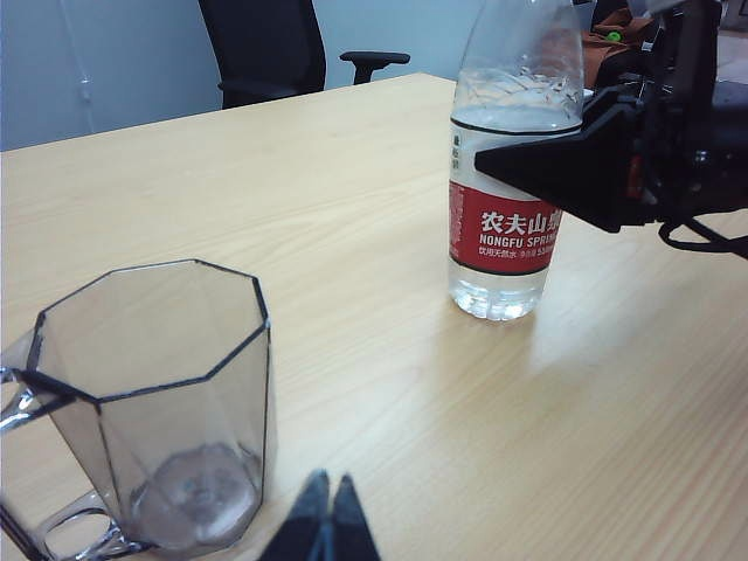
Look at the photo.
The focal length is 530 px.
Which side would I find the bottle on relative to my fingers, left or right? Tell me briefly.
To reach the bottle, the hand has to go right.
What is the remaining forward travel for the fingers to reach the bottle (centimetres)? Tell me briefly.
In the gripper's forward direction, the gap from the tips to the bottle measures 22cm.
